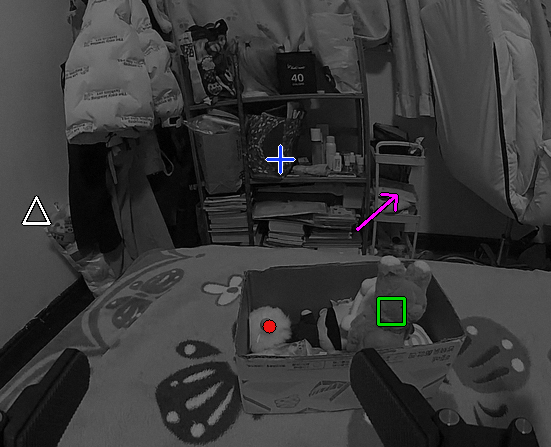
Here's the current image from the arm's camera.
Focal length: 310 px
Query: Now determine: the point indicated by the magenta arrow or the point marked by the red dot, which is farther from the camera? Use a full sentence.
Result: Out of the point indicated by the magenta arrow and the point marked by the red dot, the one further from the camera is the point indicated by the magenta arrow.
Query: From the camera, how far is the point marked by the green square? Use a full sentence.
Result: The z-distance from the camera to the point marked by the green square is 28.0cm.
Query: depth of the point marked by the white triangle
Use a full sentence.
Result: In camera coordinates, the point marked by the white triangle has a depth of 99.3cm.
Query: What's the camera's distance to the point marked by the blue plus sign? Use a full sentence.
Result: Along the camera's viewing axis, the point marked by the blue plus sign is 119.3cm out.
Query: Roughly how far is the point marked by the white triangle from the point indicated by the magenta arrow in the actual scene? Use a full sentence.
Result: The vector from the point marked by the white triangle to the point indicated by the magenta arrow has a length of 146.0cm.
